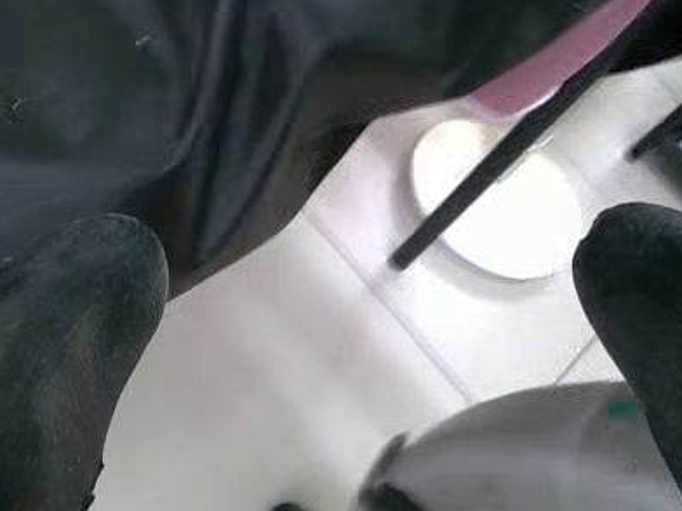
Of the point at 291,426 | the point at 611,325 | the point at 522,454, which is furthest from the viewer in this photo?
the point at 291,426

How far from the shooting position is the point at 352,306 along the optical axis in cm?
100.7

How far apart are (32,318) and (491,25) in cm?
18.3

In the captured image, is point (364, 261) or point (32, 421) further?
point (364, 261)

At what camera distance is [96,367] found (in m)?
0.079

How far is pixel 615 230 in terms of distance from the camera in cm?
9.6

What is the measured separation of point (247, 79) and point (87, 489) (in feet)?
0.332

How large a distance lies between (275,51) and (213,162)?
0.029 meters

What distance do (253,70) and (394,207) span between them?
1002 mm

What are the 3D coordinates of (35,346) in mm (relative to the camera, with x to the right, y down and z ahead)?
(-29, 9, 67)

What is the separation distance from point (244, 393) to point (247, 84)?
752 millimetres

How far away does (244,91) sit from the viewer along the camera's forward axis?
0.158m

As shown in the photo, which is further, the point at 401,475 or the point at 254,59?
the point at 401,475

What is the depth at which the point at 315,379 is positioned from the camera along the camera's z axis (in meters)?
0.923

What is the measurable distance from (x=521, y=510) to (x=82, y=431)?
34.5 centimetres

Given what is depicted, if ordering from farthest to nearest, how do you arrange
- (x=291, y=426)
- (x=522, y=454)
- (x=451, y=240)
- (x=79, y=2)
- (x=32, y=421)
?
(x=451, y=240)
(x=291, y=426)
(x=522, y=454)
(x=79, y=2)
(x=32, y=421)

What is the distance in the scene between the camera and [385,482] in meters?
0.468

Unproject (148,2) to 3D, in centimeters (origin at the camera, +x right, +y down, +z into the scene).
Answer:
(-4.0, -5.3, 14.2)

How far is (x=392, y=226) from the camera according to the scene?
112.6 centimetres

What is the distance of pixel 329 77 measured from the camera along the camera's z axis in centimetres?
17.2

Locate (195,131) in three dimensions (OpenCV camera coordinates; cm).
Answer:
(-3.1, -2.7, 15.1)

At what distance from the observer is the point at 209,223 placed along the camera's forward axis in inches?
6.49
